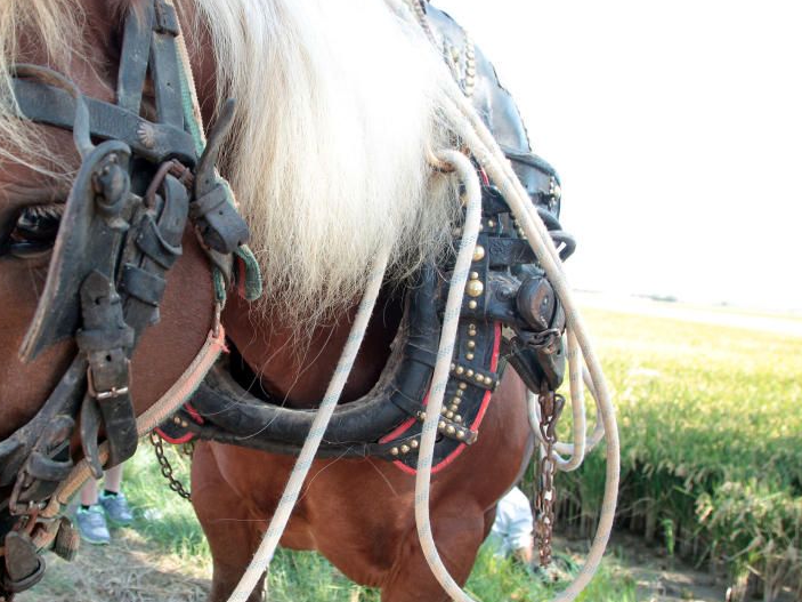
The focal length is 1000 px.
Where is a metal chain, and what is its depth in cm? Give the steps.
Pixel: (545, 478)
Opposite edges: (543, 567), (550, 391)
Span in pixels = √((550 - 543)² + (567 - 391)²) = 176 px
True span ≈ 25.0 cm
Depth = focal length · true span / span in pixels = 1000 · 25.0 / 176 = 142.0 cm
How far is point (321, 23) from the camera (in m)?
1.074
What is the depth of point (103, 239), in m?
0.876
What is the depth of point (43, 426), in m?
0.876
